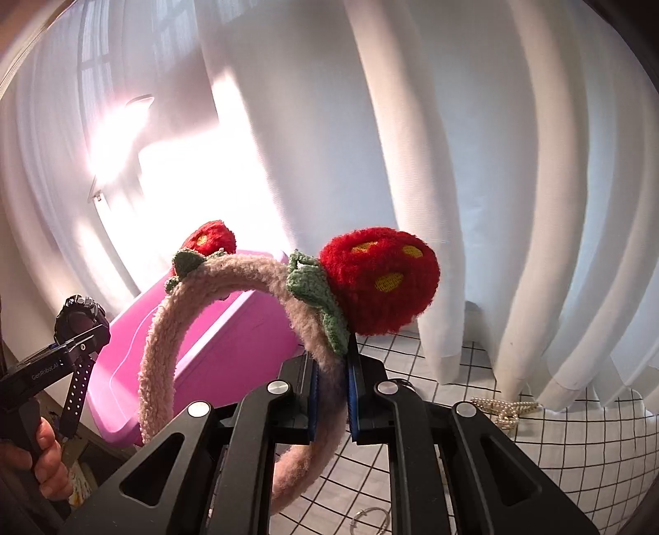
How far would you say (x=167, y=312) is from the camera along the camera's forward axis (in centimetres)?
10.8

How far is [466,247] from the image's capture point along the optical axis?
0.938 ft

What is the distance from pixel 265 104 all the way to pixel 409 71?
0.156 meters

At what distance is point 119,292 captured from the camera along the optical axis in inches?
18.38

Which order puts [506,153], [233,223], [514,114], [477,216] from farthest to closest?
[233,223], [477,216], [506,153], [514,114]

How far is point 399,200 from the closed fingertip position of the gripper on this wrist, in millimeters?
146

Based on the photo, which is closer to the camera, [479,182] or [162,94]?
[479,182]

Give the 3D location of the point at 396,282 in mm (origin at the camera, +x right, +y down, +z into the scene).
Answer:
(26, 1, 99)

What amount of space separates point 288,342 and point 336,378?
0.342 meters

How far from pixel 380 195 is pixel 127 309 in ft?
1.482

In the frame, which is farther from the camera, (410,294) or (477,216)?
(477,216)

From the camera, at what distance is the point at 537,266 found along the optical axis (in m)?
0.164

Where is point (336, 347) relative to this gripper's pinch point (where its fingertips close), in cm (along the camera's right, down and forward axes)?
(0.1, -1.0, -3.2)

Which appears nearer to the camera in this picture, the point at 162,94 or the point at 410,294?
the point at 410,294

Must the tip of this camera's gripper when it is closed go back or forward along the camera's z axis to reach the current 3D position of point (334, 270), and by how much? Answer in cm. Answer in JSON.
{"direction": "back", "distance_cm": 2.7}

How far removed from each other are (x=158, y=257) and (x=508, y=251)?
74.0cm

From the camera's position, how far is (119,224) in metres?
0.436

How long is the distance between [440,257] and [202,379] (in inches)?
11.32

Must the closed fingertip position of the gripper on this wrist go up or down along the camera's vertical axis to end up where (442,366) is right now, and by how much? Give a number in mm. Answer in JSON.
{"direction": "down", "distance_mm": 78}

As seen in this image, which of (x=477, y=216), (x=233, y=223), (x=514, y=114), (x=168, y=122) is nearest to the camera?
(x=514, y=114)

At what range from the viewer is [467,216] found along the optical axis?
260 millimetres

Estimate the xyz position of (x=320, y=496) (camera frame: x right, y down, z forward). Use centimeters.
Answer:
(-1.3, 26.7, 22.9)

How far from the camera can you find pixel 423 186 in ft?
0.590

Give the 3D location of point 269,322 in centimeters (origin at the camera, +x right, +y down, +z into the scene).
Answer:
(-9.1, 6.2, 36.3)

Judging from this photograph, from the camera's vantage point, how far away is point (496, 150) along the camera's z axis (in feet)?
0.614

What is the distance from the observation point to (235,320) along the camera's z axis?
0.978 feet

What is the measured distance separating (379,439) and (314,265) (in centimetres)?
7.2
